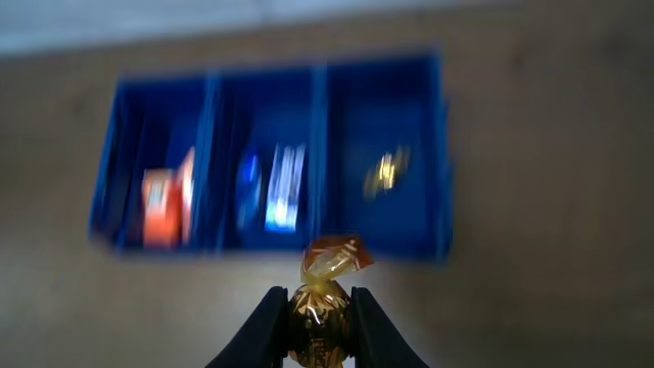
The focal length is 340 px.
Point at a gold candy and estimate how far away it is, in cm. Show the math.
Location: (384, 174)
Opposite edges: (366, 196), (408, 148)
Apparent size = √((408 − 366)² + (196 − 148)²) = 64 px
Real size ≈ 6.3 cm
Depth = focal length × real size ÷ apparent size = 340 × 6.3 ÷ 64 = 33.5 cm
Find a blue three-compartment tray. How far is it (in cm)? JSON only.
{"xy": [439, 153], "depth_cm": 24.6}
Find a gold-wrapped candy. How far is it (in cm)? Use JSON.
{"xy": [324, 291], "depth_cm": 9.0}
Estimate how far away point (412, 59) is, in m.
0.275
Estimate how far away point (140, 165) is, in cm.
32.8
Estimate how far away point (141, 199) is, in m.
0.324
